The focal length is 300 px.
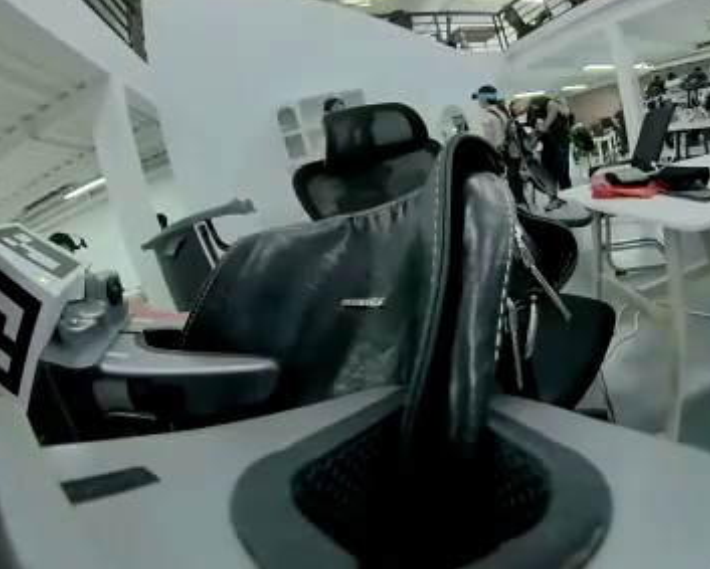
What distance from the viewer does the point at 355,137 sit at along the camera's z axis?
0.806 metres

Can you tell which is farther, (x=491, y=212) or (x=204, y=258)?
(x=204, y=258)

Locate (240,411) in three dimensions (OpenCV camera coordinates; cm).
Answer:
(-6.6, 7.1, 17.3)

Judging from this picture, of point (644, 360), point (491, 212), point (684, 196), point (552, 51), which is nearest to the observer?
point (491, 212)

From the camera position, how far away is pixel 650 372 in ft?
2.674

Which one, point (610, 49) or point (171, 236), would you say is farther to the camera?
point (610, 49)

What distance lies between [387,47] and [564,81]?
353.8cm

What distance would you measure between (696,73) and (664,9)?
2.904 feet

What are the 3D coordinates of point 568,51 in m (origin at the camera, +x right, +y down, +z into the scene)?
(3.009, -3.441, 2.934)

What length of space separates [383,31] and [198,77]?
1945 mm

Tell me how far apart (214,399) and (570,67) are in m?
6.010

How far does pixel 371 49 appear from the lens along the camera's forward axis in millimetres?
2612

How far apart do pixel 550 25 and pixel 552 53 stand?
1.444 ft

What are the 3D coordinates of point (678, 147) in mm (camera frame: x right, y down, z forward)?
(3995, -1616, 2187)

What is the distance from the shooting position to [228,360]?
6.76 inches

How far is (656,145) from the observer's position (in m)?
0.997

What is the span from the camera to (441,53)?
279.6 cm

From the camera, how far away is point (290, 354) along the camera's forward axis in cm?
18.0

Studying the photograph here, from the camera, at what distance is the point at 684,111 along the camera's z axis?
6.097 feet

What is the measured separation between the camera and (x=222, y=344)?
0.186 meters

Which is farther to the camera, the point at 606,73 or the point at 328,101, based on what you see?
the point at 606,73

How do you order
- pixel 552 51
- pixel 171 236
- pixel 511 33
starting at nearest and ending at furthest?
pixel 171 236 → pixel 552 51 → pixel 511 33

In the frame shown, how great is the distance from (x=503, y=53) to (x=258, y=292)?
587.1cm
